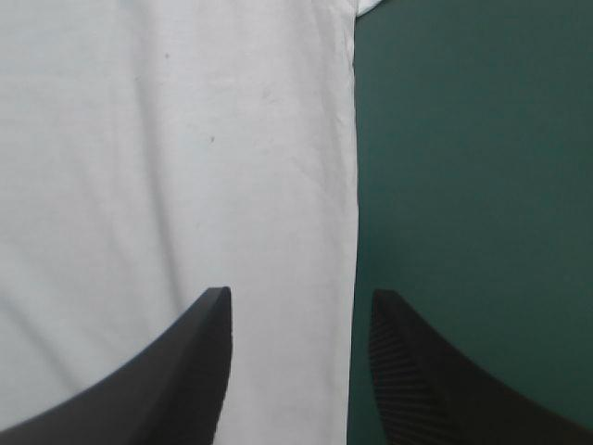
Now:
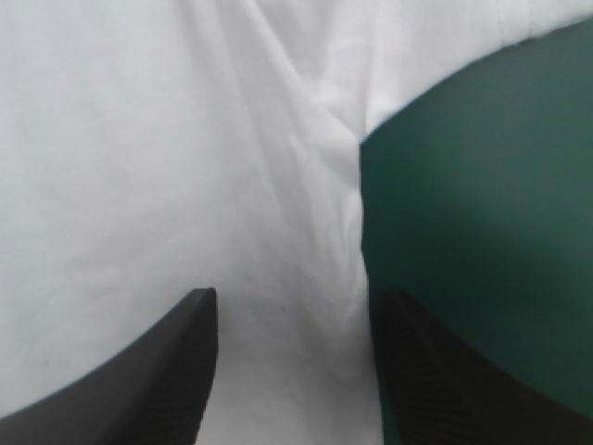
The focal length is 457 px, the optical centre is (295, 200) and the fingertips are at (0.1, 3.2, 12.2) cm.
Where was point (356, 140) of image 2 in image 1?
[353, 12]
